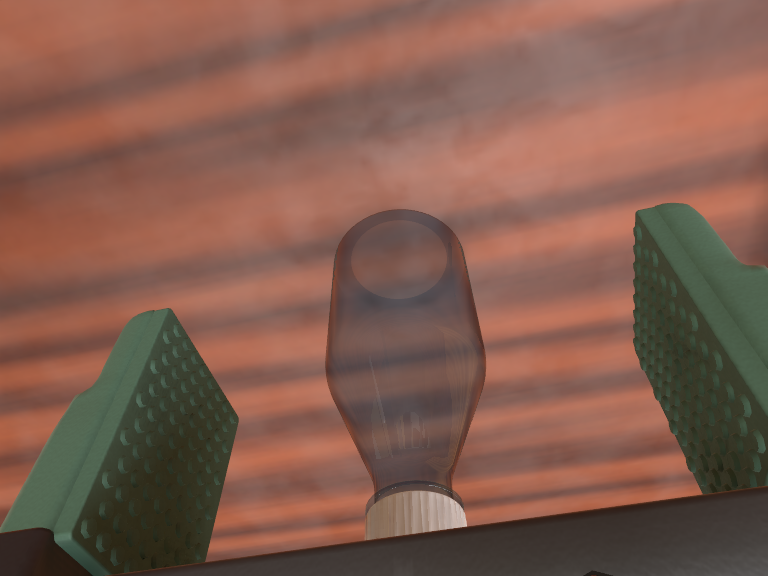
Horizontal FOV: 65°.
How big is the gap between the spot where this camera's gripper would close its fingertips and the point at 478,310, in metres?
0.201

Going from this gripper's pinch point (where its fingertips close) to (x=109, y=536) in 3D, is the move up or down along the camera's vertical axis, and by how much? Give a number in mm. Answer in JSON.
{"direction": "down", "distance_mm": 30}

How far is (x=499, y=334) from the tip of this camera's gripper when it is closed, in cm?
21.6

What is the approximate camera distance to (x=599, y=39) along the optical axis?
0.241m

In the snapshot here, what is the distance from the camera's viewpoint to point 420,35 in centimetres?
23.9

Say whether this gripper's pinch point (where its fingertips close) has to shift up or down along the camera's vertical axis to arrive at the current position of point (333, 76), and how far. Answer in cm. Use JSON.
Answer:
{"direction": "up", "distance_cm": 9.7}

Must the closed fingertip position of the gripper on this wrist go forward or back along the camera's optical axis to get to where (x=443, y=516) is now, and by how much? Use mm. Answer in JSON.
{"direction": "forward", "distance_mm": 46}

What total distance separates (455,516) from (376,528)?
0.079 ft

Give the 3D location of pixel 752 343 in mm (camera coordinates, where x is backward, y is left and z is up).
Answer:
(-81, -50, -8)

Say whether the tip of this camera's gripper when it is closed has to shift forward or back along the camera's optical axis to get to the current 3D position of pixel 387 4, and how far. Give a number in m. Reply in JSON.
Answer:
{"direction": "forward", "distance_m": 0.101}

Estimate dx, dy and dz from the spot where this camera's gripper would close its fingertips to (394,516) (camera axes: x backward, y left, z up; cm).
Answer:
(-4.6, 0.2, -5.9)

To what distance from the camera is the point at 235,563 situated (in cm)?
6.8

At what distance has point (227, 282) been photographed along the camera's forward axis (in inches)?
12.30

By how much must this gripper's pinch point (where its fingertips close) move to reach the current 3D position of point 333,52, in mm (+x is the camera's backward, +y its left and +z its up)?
(-112, 26, 104)

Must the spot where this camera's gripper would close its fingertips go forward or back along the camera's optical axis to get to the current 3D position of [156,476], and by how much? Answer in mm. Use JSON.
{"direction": "back", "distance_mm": 21}

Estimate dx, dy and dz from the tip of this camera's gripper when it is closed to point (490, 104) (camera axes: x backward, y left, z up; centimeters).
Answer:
(-12.6, -4.0, 8.8)

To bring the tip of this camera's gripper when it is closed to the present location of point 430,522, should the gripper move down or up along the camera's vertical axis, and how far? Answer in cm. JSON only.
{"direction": "down", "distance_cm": 5.9}

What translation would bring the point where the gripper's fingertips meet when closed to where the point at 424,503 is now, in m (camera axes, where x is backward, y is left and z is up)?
(-0.048, -0.007, -0.056)
